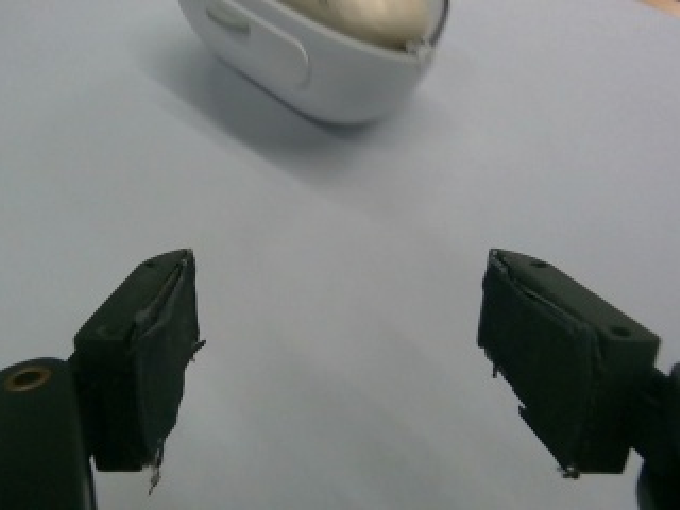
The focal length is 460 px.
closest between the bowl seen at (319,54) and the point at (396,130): bowl seen at (319,54)
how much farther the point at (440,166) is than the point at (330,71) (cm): 4.5
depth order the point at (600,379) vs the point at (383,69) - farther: point at (383,69)
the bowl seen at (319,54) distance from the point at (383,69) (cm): 2.5
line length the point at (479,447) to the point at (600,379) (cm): 10.3
